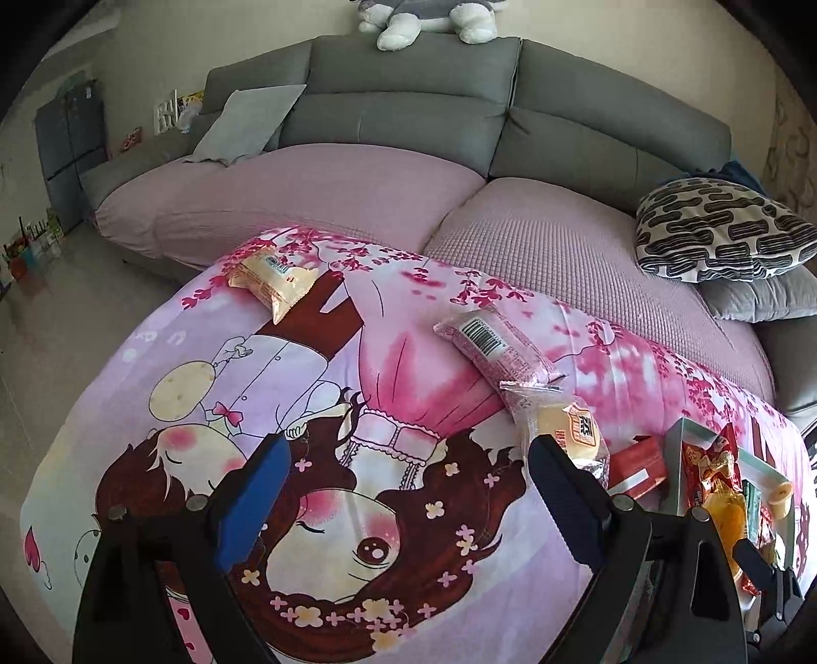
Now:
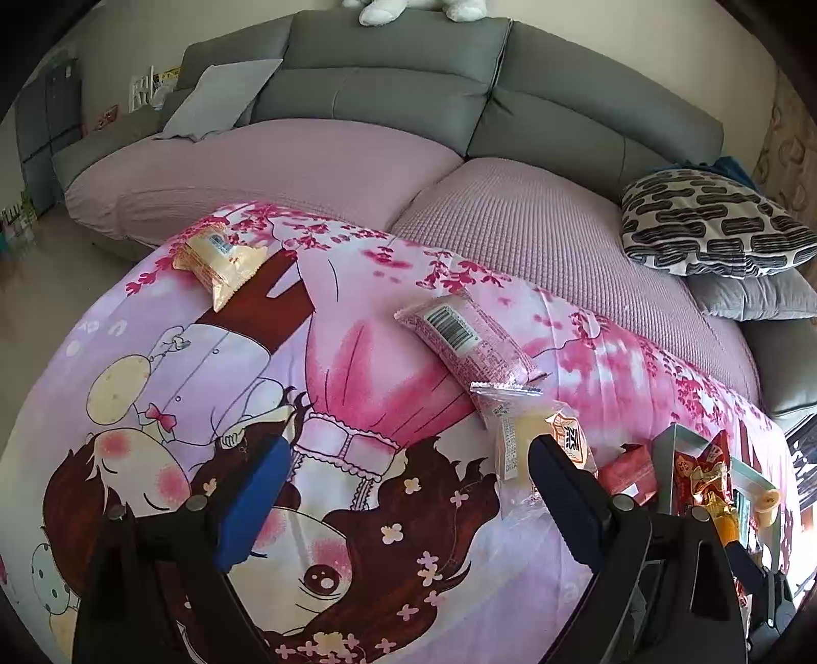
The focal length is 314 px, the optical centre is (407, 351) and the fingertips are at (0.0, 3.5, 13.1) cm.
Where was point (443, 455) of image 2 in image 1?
[477, 444]
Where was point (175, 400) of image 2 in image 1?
[242, 399]
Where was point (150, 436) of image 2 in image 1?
[217, 431]
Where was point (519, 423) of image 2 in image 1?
[541, 414]
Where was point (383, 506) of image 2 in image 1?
[427, 486]
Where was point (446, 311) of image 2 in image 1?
[477, 323]
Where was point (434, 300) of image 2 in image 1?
[466, 314]
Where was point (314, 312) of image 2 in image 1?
[363, 325]
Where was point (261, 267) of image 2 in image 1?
[313, 286]
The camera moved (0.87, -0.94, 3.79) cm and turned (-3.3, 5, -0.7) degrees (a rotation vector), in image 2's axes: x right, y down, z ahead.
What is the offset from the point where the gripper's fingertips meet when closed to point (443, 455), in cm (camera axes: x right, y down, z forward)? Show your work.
In image 1: (477, 444)
Lens distortion: small
Corrected for the turn = (477, 444) rotated by (3.3, -5, 0.7) degrees = (447, 424)
Disparity in y = 424 − 455 = -31 px
Pixels from centre = 424 − 351 = 73 px
Depth = (focal length × move down − pixels from centre × move ahead) ÷ disparity = (314 × (-0.94) − 73 × 3.79) ÷ (-31) = (-295.16 − 276.67) ÷ (-31) = -571.83 ÷ (-31) = 18.4 cm
Right of the camera ≈ 2.2 cm
Down from the camera ≈ 6.4 cm
Offset = (right, down, depth) − fingertips = (2.2, 6.4, 18.4) − (0.0, 3.5, 13.1) = (2.2, 2.9, 5.3) cm
Would closing now pinch that exact spot? no
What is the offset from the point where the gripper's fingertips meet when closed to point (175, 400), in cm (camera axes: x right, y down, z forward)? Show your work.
In image 1: (242, 399)
Lens distortion: too large to triangulate
Depth by eye ≈ 16.3 cm
Right of the camera ≈ -15.1 cm
Down from the camera ≈ 3.2 cm
Offset = (right, down, depth) − fingertips = (-15.1, 3.2, 16.3) − (0.0, 3.5, 13.1) = (-15.1, -0.3, 3.2) cm
Would closing now pinch that exact spot? no
